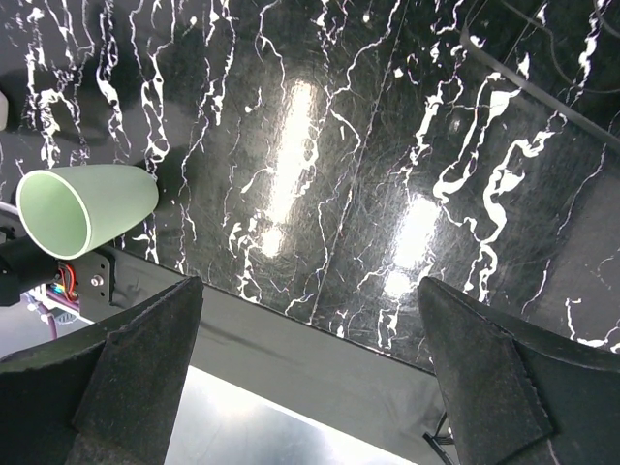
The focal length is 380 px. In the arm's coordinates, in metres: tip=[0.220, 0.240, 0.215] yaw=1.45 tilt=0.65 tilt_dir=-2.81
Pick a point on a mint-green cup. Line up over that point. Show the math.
Mint-green cup: pixel (63, 199)
Where the gripper would land: (385, 193)
Offset right in the image ≈ -0.287 m
Offset up in the image ≈ -0.006 m
Image right, in the arm's axes = (cos(yaw), sin(yaw)) = (cos(1.45), sin(1.45)) = (0.121, 0.993)
Image up, in the arm's axes = (-sin(yaw), cos(yaw)) = (-0.993, 0.121)
Move = offset right × image right + offset up × image up = -0.287 × (0.121, 0.993) + (-0.006) × (-0.993, 0.121) = (-0.029, -0.286) m
Target = tip + move = (0.220, 0.240) + (-0.029, -0.286) = (0.191, -0.046) m
Distance to move = √((-0.029)² + (-0.286)²) = 0.287 m
Already lined up (within 0.02 m)? 0.287 ≥ 0.02, so no
